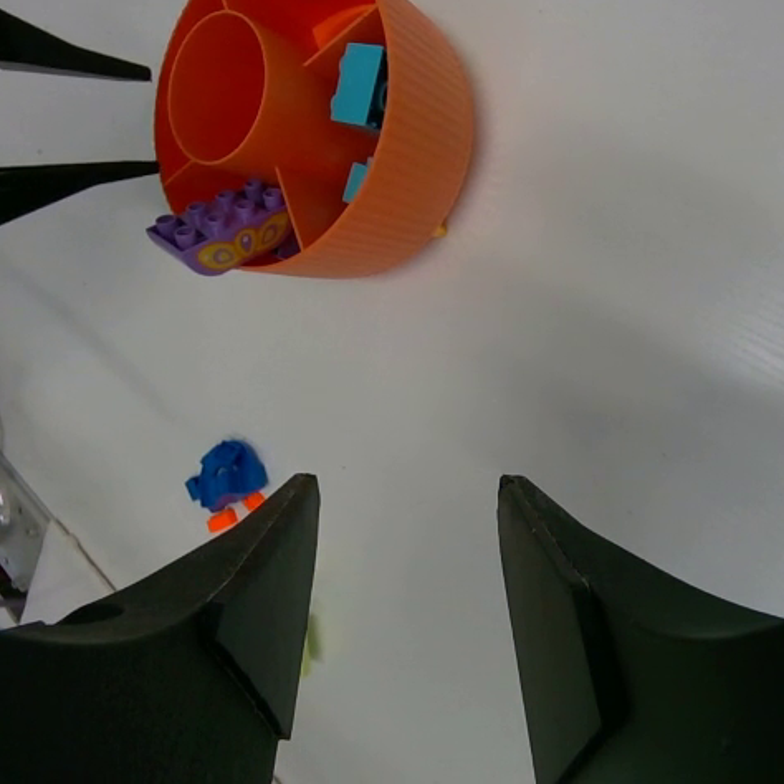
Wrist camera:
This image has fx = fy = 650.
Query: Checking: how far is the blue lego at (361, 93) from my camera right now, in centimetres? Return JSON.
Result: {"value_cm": 26.8}
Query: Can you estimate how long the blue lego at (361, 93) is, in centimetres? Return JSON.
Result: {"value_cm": 3.1}
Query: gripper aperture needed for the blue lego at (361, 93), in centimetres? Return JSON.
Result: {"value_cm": 2.0}
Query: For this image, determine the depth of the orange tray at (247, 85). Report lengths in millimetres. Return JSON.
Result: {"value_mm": 302}
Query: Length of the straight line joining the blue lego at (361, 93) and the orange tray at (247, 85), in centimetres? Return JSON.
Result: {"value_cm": 6.9}
